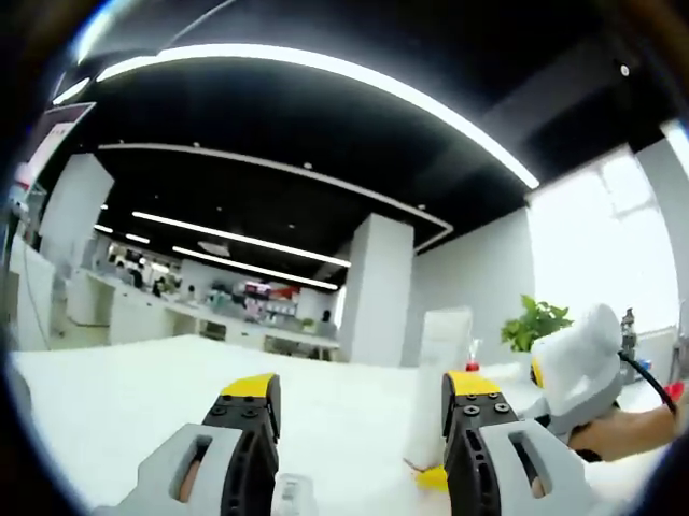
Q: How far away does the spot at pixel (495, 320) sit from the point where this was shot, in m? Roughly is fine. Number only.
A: 2.33
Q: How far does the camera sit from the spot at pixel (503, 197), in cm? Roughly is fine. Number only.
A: 245
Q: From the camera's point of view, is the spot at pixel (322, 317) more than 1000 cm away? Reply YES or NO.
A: NO.
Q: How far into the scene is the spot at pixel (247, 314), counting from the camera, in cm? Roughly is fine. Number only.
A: 465
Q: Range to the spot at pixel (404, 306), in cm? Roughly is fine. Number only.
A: 310
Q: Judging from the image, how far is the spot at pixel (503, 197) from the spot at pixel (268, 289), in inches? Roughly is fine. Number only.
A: 190
